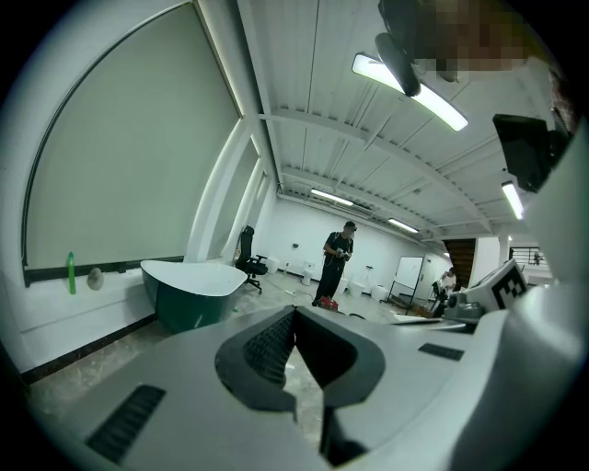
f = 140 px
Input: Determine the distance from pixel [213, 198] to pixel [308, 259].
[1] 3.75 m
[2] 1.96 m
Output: [1]
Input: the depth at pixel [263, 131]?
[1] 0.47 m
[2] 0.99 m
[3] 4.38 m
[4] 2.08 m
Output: [4]
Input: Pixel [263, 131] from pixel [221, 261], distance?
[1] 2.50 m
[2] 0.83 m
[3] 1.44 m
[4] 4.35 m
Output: [1]
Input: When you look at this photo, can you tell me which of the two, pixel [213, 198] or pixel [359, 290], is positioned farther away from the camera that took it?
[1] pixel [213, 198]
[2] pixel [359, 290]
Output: [2]
